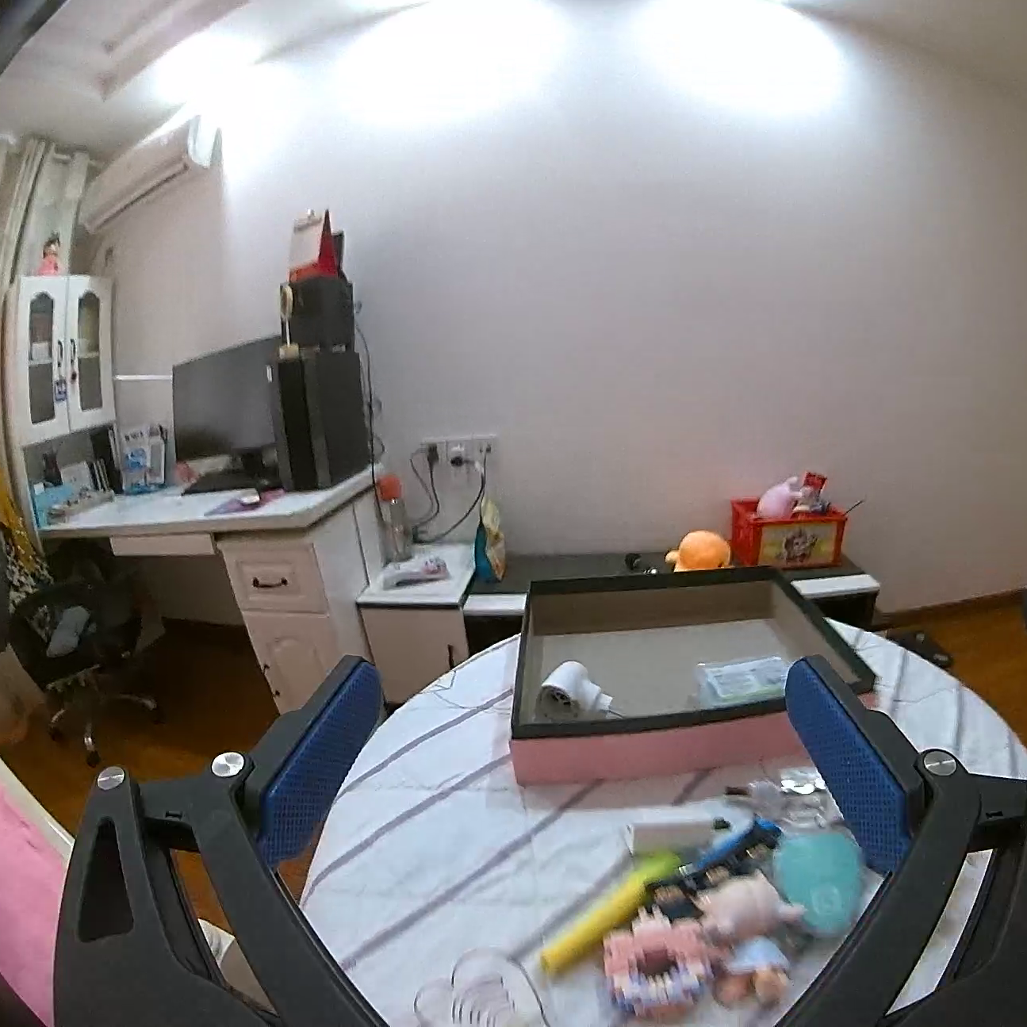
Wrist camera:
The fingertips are 203 millimeters off the table.
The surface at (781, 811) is 0 millimeters above the table.
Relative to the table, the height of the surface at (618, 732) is 45 millimeters.
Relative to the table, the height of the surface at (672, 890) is 25 millimeters.
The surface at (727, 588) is 33 millimeters above the table.
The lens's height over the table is 277 millimeters.
